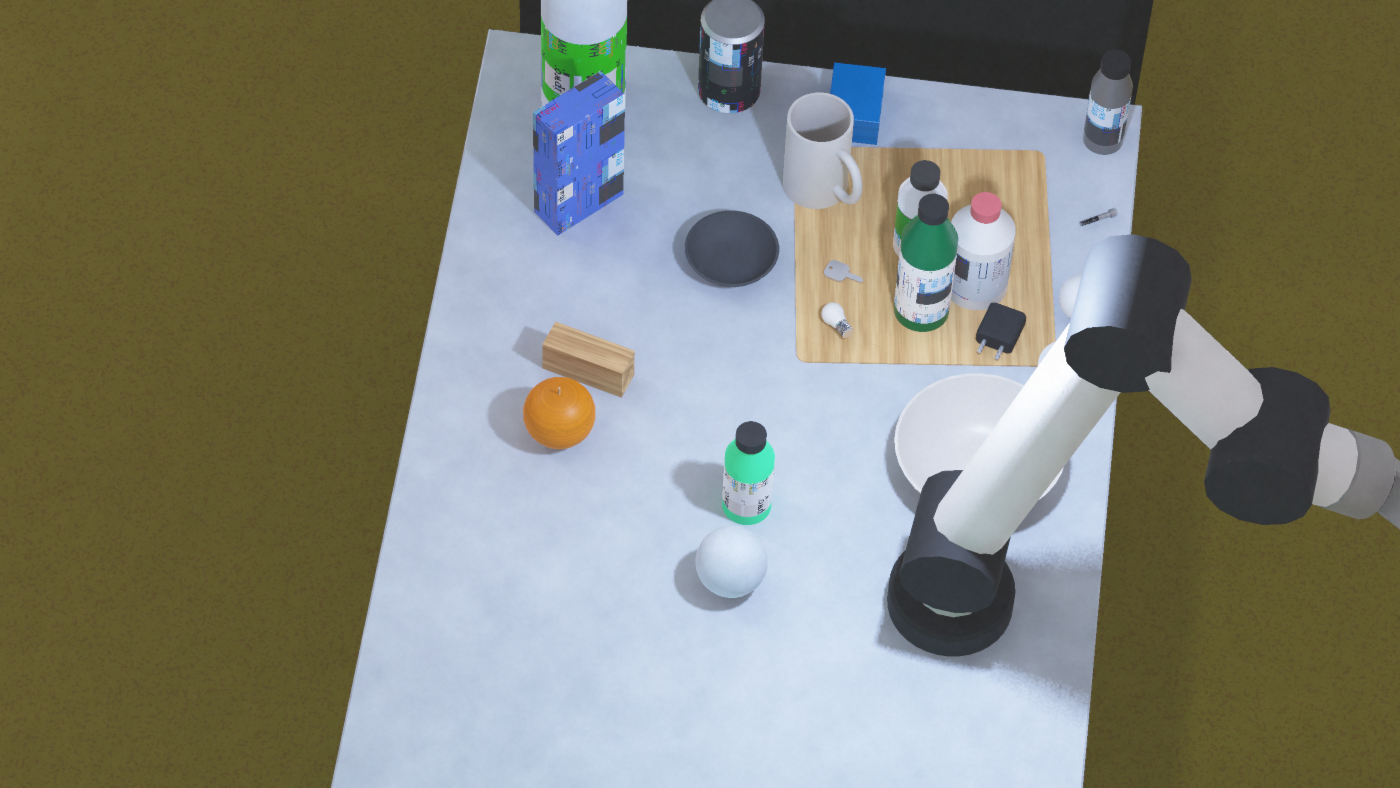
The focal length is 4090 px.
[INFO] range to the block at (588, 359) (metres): 4.1
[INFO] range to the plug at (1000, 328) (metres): 4.1
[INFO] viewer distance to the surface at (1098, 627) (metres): 4.7
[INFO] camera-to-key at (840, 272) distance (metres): 4.2
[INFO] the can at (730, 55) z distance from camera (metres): 4.2
